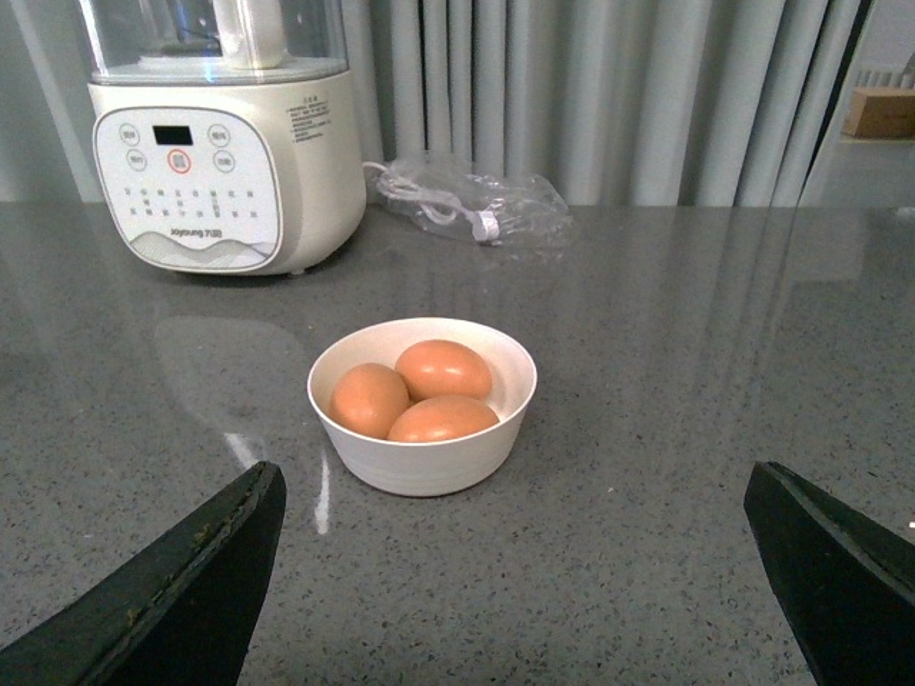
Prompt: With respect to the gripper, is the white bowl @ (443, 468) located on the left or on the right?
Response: left

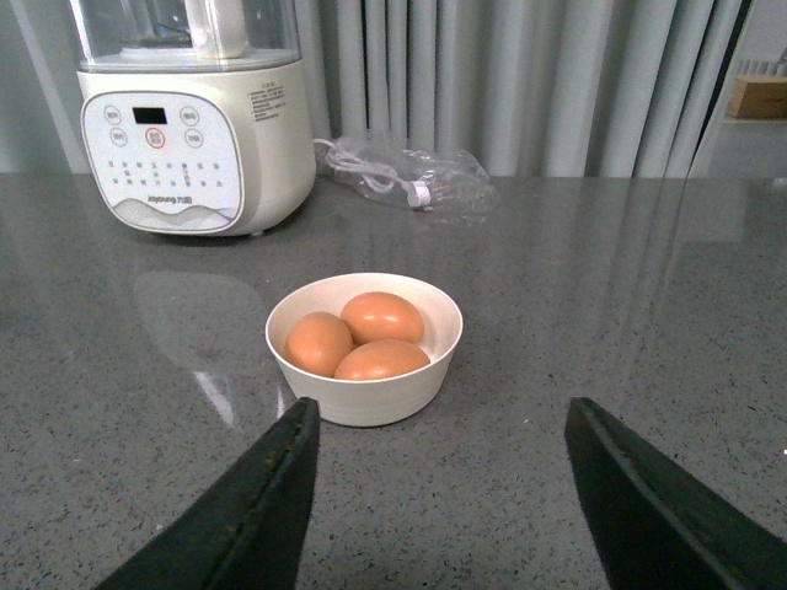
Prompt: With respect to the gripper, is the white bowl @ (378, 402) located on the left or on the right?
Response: left

